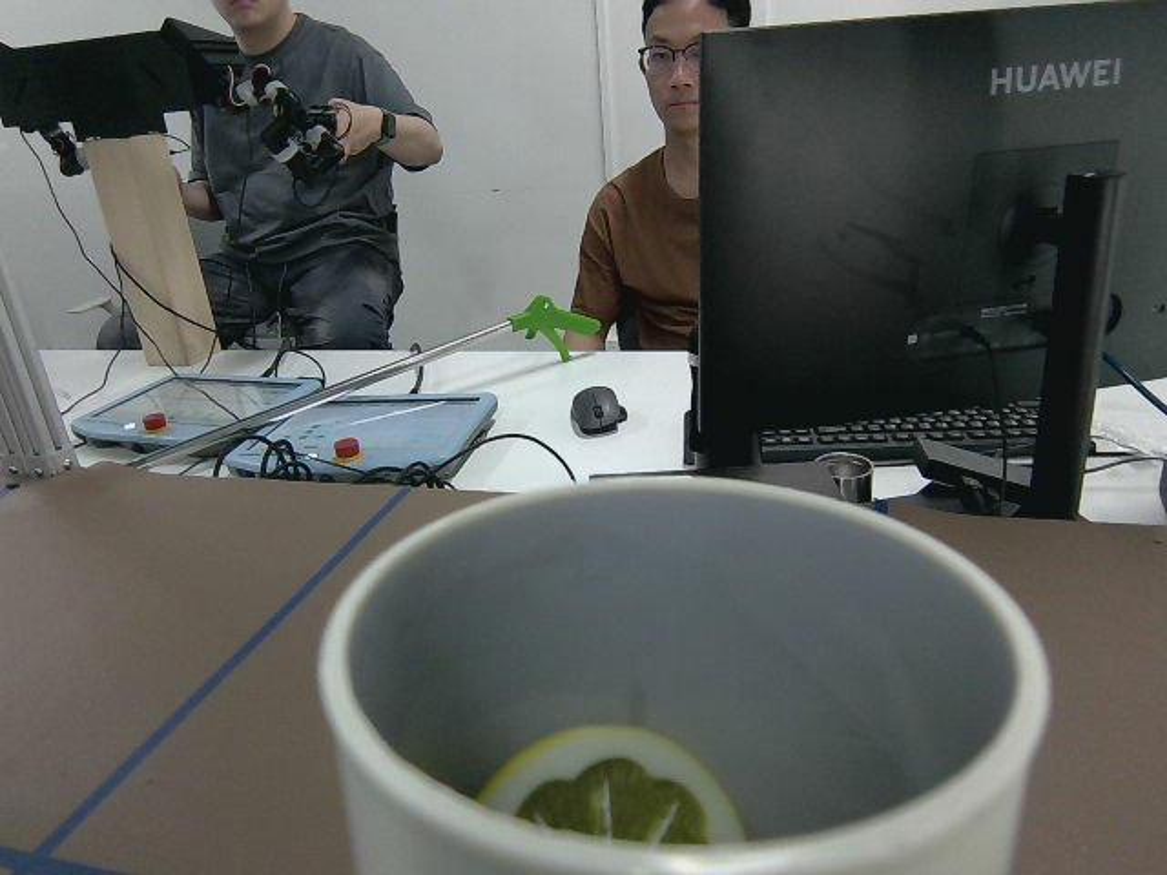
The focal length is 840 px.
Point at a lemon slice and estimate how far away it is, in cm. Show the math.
Location: (609, 782)
Opposite edges: (502, 767), (726, 795)
Size in pixels = √((726 - 502)² + (795 - 767)²) = 226 px
True size ≈ 3.9 cm
Depth = focal length · true size / size in pixels = 840 · 3.9 / 226 = 14.5 cm
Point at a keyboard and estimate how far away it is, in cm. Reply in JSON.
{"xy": [974, 427], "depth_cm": 93.2}
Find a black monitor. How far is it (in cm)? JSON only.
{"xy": [888, 155], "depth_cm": 63.1}
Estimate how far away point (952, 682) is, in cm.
11.8
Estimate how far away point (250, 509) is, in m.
0.74
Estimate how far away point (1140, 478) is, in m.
0.85
